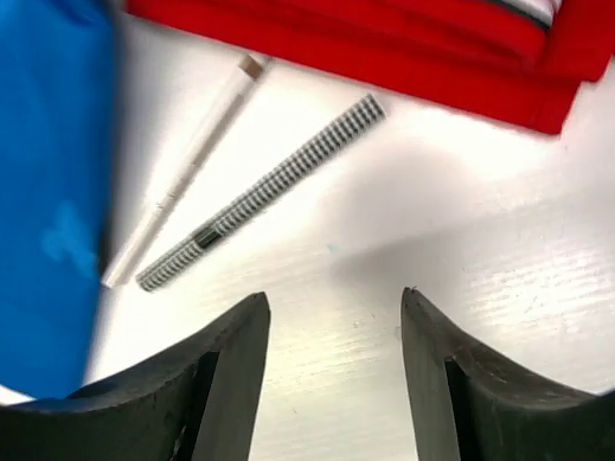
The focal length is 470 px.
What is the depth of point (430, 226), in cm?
19.3
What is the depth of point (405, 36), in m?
0.165
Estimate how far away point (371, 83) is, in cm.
18.0
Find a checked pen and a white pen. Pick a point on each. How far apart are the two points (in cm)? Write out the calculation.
Checked pen: at (260, 191), depth ≈ 20.2 cm
White pen: at (183, 167), depth ≈ 20.5 cm
Offset across the image ≈ 3.6 cm
Depth offset = 20.5 - 20.2 = 0.3 cm
Total distance = √(offset across the image² + depth offset²) = √(3.6² + 0.3²) = 3.6 cm
